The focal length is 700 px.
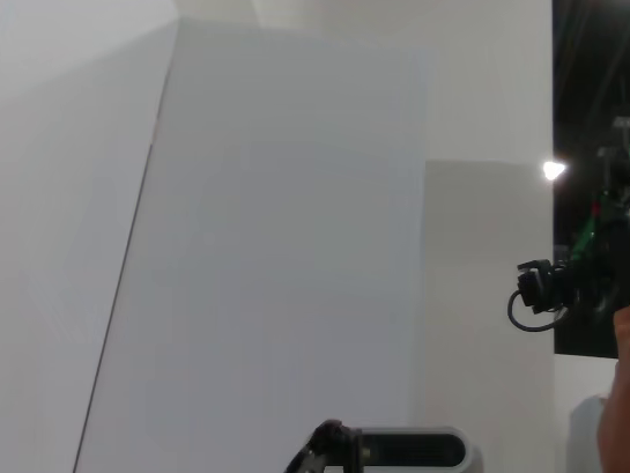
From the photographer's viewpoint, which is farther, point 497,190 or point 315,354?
point 497,190

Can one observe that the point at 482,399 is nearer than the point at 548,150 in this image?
Yes

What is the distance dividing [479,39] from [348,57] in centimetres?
128.0

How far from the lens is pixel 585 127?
4.698 meters

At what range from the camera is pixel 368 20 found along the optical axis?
2.259 m

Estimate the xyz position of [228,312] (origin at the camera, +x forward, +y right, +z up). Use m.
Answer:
(0.883, -0.109, -0.096)

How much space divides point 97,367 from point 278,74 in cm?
47.7

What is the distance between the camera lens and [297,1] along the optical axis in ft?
6.458

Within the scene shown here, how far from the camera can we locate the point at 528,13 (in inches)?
87.49

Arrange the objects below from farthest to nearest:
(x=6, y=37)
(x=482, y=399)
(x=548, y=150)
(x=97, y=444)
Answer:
(x=548, y=150), (x=482, y=399), (x=97, y=444), (x=6, y=37)

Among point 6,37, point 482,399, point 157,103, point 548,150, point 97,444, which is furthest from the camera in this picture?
point 548,150

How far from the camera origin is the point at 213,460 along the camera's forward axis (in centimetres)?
81.7

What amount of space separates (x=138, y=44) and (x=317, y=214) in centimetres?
32.0

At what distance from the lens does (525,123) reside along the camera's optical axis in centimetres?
203.4

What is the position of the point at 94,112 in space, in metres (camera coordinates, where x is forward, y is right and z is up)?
(0.815, -0.254, 0.142)

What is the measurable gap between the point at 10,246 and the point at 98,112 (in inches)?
8.74

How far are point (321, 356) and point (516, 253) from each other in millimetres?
1123

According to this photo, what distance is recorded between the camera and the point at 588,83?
4329 millimetres

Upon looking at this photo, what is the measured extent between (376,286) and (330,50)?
1.225ft

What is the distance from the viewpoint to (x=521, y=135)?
2.016m

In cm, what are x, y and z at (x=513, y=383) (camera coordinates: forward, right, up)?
(169.6, 47.7, -35.3)

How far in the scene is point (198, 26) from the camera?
41.61 inches

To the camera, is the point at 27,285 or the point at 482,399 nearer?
the point at 27,285
